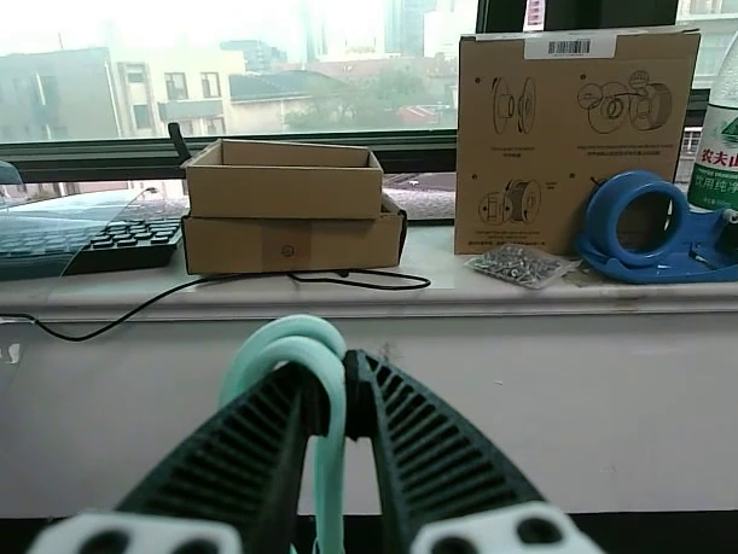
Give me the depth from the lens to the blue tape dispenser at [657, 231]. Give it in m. about 0.494 meters
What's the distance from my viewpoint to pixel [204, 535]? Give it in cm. about 7.5 centimeters
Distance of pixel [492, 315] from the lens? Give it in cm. about 46.4 centimeters
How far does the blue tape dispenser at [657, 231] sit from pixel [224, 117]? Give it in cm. about 61.4 centimeters
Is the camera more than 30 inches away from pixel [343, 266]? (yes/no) no
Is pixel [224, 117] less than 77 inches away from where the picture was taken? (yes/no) yes
